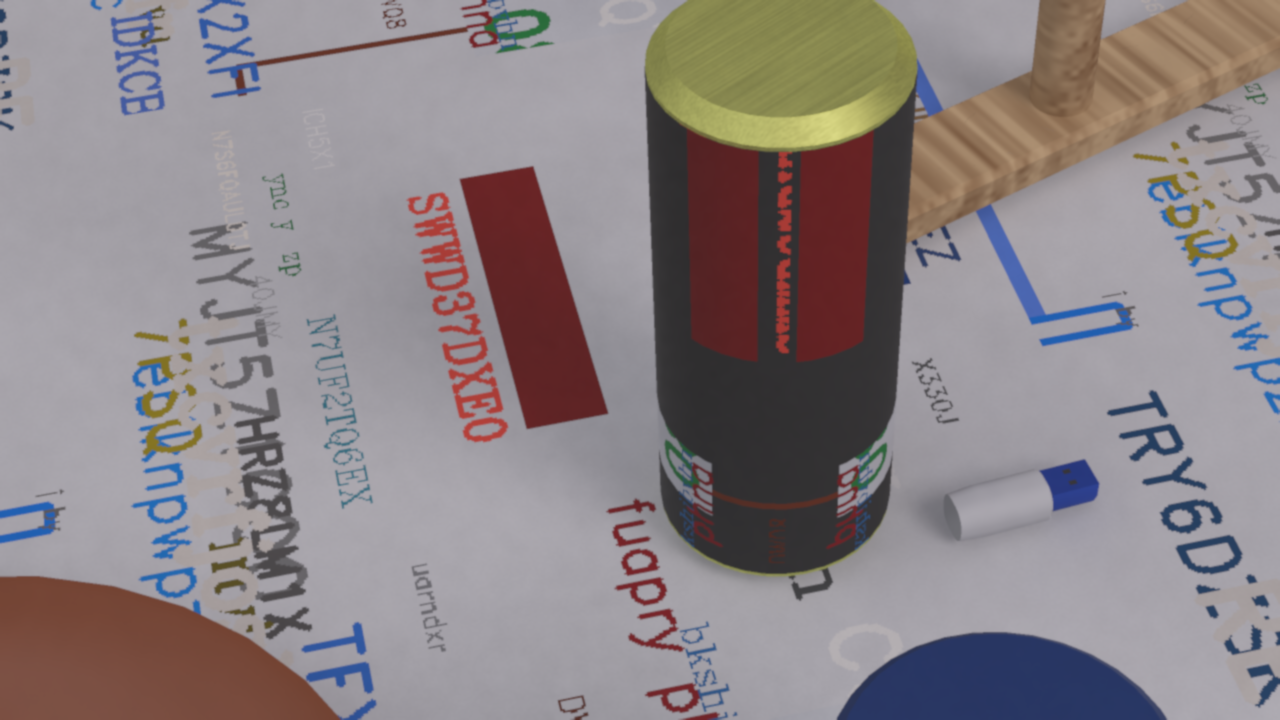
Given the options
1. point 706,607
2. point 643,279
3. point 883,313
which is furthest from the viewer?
point 643,279

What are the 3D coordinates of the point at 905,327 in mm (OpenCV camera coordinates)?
(66, -8, 598)

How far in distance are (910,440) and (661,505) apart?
0.062m

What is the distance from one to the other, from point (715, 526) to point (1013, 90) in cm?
17.6

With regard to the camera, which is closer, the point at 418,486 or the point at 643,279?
the point at 418,486

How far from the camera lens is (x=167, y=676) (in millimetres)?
508

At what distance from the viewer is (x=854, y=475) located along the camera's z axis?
52.2cm

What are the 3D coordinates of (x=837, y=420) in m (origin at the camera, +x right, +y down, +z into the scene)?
(0.042, 0.013, 0.505)

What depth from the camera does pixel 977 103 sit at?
63.9 cm

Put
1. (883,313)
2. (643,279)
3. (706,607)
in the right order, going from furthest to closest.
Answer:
(643,279), (706,607), (883,313)

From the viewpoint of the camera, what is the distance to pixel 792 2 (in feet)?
1.550

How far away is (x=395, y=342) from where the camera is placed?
600 millimetres

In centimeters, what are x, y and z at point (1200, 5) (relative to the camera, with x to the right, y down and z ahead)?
(15.6, -9.8, 66.6)

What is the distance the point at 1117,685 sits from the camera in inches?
15.76

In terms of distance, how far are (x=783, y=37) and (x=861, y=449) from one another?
9.9 cm

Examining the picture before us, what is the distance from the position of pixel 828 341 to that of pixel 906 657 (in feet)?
0.320

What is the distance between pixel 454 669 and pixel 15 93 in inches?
9.65

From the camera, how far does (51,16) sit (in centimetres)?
69.8

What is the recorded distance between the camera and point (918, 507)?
55.6cm

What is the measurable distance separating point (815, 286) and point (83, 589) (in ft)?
0.571

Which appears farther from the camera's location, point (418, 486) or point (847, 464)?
point (418, 486)

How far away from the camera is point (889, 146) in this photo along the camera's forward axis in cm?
46.0
